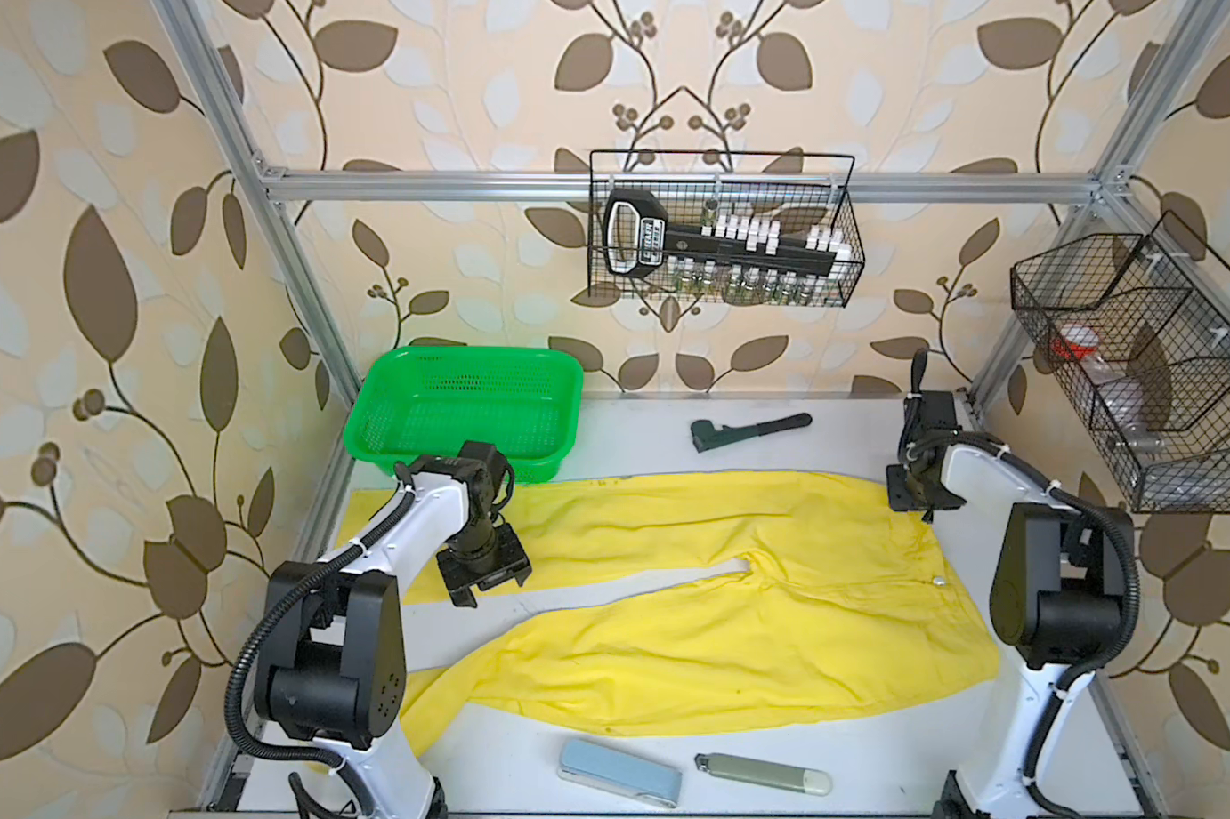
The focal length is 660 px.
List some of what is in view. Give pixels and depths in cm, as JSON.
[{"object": "dark green pipe wrench", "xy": [705, 435], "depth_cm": 116.0}, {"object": "pale green utility knife", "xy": [815, 782], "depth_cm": 79.9}, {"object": "blue grey sharpening block", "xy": [586, 759], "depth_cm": 78.4}]
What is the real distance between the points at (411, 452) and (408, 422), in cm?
6.9
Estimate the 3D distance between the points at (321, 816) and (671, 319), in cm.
85.9
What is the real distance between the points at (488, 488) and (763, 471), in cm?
53.9
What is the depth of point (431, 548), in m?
0.610
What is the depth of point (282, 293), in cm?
104.7
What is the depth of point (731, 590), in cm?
97.7
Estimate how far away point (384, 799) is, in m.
0.590
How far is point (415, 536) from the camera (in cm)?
57.1
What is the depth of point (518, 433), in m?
1.173
